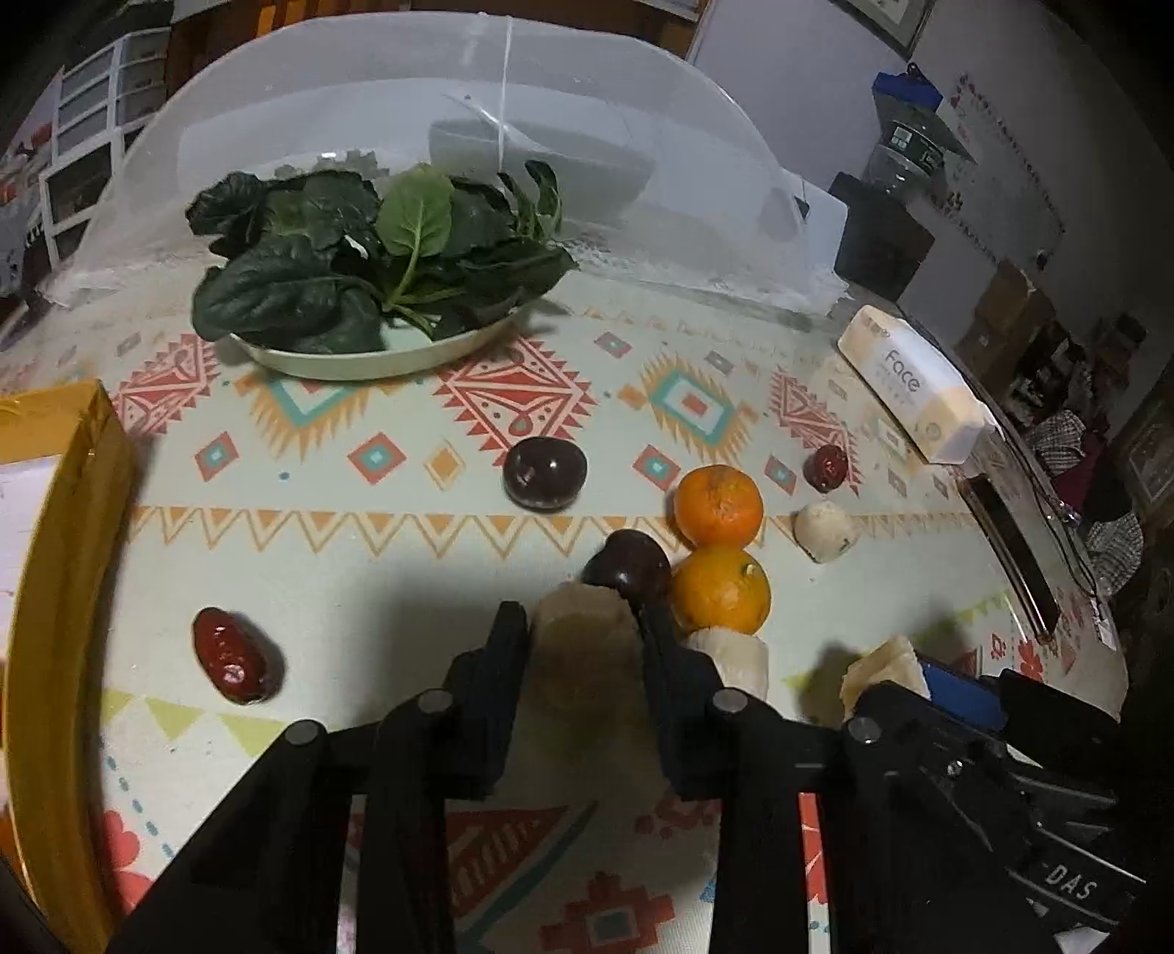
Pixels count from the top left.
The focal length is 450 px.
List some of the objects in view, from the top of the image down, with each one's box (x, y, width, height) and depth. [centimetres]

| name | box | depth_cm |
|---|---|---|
| green leafy vegetable | [525, 159, 38, 82] | 21.4 |
| green leafy vegetable | [376, 164, 78, 94] | 15.6 |
| green leafy vegetable | [499, 172, 38, 66] | 19.6 |
| green leafy vegetable | [302, 172, 79, 83] | 14.6 |
| green leafy vegetable | [441, 189, 71, 68] | 15.9 |
| green leafy vegetable | [261, 191, 82, 60] | 14.2 |
| green leafy vegetable | [192, 235, 165, 106] | 12.9 |
| green leafy vegetable | [414, 239, 161, 100] | 16.7 |
| green leafy vegetable | [288, 288, 96, 66] | 15.7 |
| white tissue pack | [838, 306, 150, 158] | 25.7 |
| white plate | [232, 315, 285, 66] | 16.2 |
| orange tangerine | [672, 465, 92, 84] | 14.8 |
| orange tangerine | [671, 545, 100, 91] | 12.3 |

